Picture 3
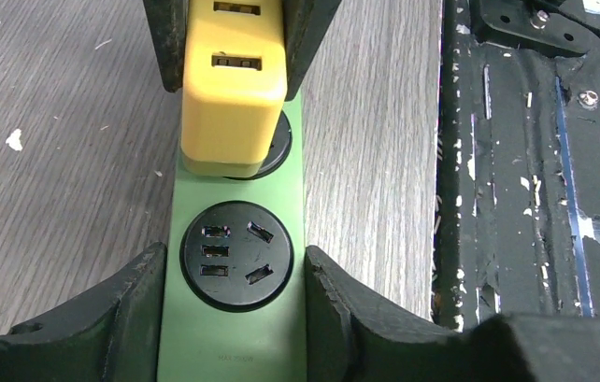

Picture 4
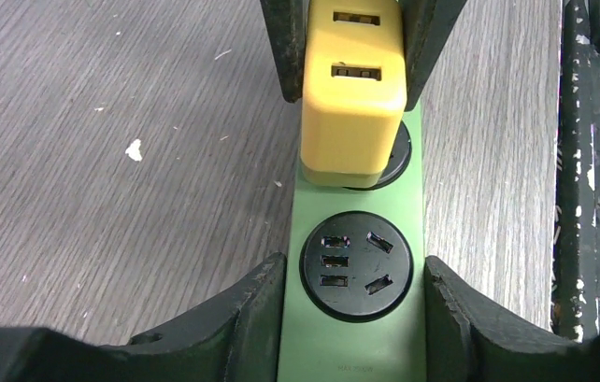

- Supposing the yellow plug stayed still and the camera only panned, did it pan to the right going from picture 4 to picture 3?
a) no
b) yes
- b
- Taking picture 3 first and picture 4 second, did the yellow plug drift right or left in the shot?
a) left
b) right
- b
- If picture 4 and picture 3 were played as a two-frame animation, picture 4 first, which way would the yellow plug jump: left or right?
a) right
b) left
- b
